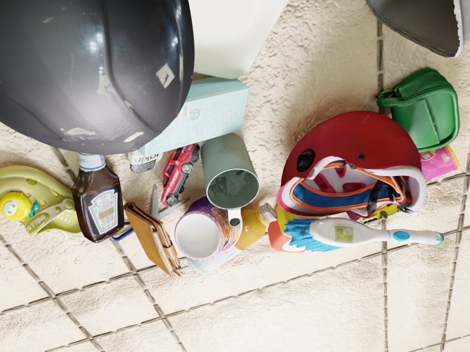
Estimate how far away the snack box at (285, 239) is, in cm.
86.9
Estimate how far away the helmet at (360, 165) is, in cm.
73.7
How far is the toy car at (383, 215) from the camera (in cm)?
88.2
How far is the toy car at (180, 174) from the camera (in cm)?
74.9
